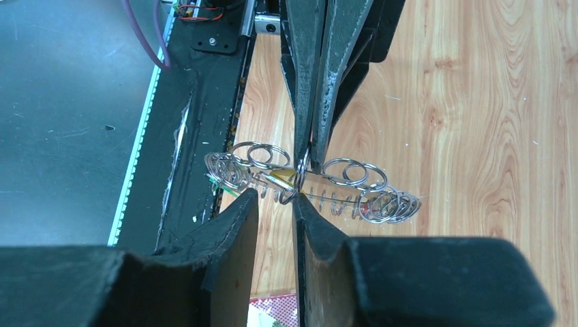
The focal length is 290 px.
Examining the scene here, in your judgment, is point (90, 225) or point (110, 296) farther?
point (90, 225)

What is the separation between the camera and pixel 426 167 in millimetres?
394

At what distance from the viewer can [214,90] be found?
0.425m

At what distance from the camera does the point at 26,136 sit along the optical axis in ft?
1.375

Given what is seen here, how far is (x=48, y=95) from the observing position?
0.432 meters

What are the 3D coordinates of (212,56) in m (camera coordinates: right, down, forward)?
(-0.110, -0.157, 0.436)

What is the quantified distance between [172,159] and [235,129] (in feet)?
0.315

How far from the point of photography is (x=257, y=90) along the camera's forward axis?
0.426 m

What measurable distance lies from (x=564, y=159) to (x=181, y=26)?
0.577m

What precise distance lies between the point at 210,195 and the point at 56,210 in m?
0.211

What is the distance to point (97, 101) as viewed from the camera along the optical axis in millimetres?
426

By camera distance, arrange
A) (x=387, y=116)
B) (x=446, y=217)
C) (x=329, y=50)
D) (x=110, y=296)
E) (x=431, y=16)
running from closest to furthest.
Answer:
(x=110, y=296)
(x=329, y=50)
(x=446, y=217)
(x=387, y=116)
(x=431, y=16)

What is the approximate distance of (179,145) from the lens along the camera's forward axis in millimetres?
408

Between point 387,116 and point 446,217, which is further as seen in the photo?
point 387,116

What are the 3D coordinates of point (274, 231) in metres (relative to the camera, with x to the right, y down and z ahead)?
(-0.015, 0.091, 0.382)

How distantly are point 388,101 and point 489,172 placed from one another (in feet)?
0.539

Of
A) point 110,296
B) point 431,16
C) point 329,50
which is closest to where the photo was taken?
point 110,296

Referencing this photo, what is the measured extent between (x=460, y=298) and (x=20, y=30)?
25.52 inches

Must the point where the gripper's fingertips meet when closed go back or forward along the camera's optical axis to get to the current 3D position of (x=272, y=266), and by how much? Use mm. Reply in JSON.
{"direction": "forward", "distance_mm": 223}

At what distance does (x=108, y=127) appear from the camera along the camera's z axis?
416 millimetres

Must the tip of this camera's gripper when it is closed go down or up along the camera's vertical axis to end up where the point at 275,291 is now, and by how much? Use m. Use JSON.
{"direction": "down", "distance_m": 0.145}

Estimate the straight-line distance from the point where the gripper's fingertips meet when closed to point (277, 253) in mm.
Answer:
248

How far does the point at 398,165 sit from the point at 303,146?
1.005 ft

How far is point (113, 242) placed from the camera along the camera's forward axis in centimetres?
38.3

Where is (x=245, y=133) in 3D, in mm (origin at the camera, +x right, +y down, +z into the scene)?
(-57, -39, 412)

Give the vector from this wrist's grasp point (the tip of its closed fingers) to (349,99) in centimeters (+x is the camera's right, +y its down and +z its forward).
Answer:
(4.0, -5.2, 0.9)
